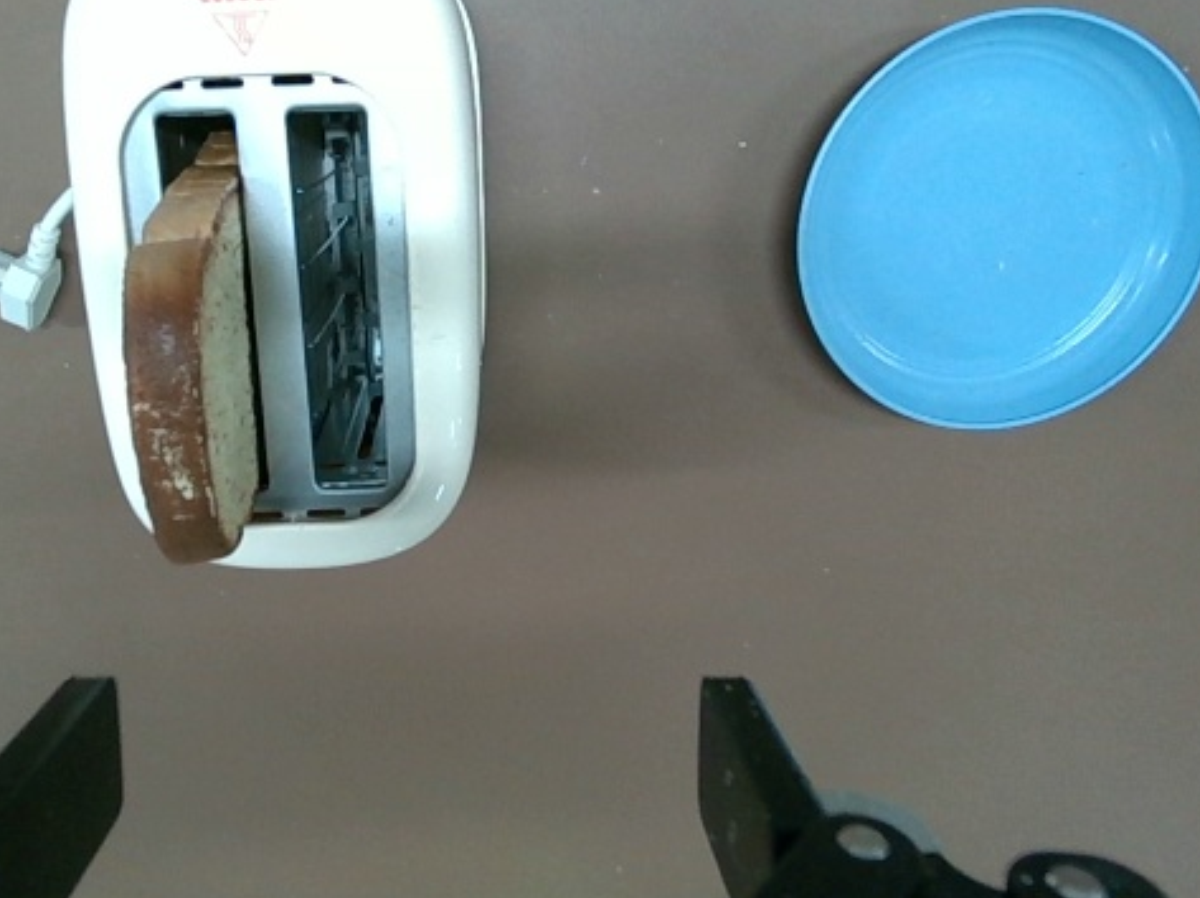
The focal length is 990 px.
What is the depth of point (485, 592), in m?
0.531
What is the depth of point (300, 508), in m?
0.346
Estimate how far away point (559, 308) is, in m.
0.491
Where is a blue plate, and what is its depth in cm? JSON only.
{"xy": [1016, 188], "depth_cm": 47.0}
